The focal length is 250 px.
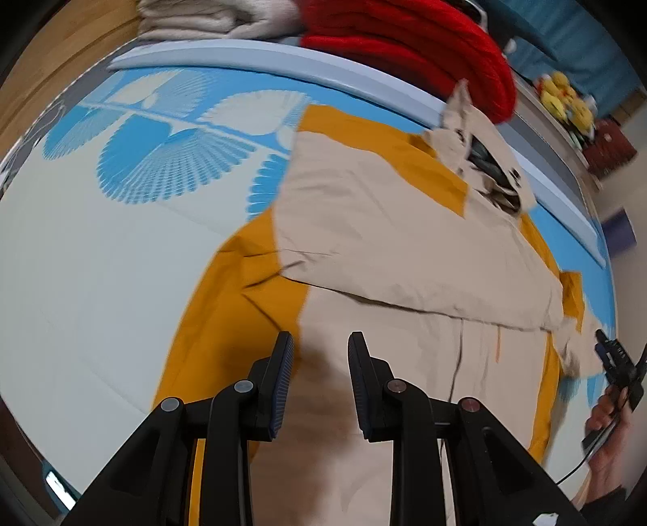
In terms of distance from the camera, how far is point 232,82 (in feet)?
1.097

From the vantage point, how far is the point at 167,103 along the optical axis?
0.954 ft

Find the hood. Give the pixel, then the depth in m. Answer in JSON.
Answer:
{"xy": [477, 146], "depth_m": 0.353}

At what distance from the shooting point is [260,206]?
0.264 meters

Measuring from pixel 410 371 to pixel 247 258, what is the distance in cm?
19.6

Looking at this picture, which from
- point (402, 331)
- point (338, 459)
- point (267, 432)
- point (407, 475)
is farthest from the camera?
point (402, 331)

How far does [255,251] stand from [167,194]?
14.5cm

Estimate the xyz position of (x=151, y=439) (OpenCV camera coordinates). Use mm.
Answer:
(-53, 51, 50)

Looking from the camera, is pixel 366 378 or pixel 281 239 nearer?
pixel 366 378

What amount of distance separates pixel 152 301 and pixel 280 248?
14.3 cm

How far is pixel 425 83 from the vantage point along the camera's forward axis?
42.3 centimetres

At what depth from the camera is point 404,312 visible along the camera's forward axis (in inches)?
9.84

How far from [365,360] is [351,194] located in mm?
210

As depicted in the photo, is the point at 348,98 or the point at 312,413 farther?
the point at 348,98

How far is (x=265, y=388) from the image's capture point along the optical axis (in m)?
0.080

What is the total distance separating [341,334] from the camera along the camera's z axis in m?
0.221

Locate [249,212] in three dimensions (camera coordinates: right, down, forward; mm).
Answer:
(-80, -67, 259)

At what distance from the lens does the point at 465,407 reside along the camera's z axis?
64 millimetres
